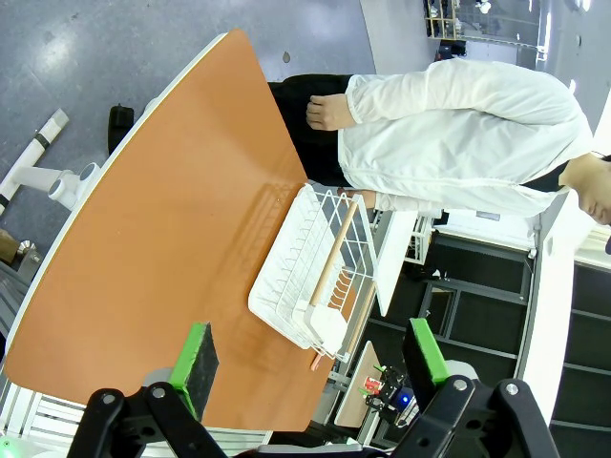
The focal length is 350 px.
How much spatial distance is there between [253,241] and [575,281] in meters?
3.955

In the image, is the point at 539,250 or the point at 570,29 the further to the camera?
the point at 539,250

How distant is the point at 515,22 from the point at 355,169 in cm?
417.6

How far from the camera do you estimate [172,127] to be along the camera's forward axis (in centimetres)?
41.4

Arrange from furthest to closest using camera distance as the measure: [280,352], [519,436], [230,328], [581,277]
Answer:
[581,277]
[280,352]
[230,328]
[519,436]

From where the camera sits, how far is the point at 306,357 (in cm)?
100.4

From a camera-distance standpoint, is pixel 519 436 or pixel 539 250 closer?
pixel 519 436

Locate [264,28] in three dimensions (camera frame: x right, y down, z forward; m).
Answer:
(-0.199, -1.016, 1.493)

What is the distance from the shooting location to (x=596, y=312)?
2.747 meters

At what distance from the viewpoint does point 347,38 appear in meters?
2.334

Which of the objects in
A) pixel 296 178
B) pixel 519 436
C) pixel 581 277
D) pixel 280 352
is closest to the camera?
pixel 519 436

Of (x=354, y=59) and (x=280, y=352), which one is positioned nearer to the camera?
(x=280, y=352)

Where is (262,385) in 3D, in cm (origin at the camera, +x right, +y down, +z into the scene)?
(-10.4, 36.6, 77.6)

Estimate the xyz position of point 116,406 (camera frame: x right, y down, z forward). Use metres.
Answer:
(-0.055, 0.050, 0.082)

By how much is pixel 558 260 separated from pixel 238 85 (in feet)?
13.272

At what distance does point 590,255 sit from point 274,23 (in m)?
4.010

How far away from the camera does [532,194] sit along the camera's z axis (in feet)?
2.261

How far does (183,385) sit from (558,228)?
13.315 ft

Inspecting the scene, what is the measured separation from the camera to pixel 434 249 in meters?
3.939

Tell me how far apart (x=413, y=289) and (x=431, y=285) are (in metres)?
0.216

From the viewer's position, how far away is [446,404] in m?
0.085

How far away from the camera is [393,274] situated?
195.0cm

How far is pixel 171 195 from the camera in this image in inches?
17.25
